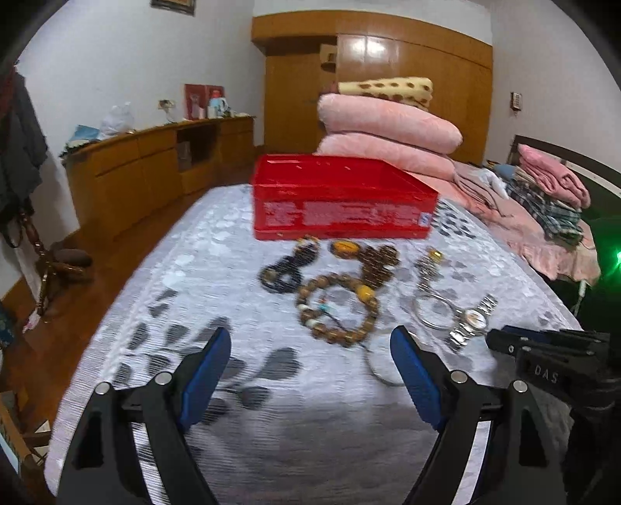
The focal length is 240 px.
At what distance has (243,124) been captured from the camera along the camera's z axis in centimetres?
226.0

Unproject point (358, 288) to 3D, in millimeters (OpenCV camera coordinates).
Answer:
(42, 21, 208)

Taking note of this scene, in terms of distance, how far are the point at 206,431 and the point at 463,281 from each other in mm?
281

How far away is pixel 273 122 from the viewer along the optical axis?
347.2 cm

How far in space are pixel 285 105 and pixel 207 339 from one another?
4.11 meters

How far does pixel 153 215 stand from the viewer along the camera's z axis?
1423 mm

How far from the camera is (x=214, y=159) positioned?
2.02m

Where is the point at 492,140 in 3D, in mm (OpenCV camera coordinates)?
(2545, -1735, 2274)

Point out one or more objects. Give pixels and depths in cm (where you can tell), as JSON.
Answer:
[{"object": "stacked pink pillows", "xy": [388, 124], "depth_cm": 83.4}, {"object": "red tin box", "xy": [342, 198], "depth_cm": 26.3}, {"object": "wooden bead bracelet", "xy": [336, 311]}]

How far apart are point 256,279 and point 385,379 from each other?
144 mm

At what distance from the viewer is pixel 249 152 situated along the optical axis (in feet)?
8.42

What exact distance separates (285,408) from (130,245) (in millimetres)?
1499

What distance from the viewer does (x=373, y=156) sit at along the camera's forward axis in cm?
92.4

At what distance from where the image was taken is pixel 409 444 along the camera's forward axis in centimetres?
10.1

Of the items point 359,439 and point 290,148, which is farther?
point 290,148

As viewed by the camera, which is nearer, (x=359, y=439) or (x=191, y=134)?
(x=359, y=439)

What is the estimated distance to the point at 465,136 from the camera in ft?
8.22

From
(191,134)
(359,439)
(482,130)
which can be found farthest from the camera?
(482,130)
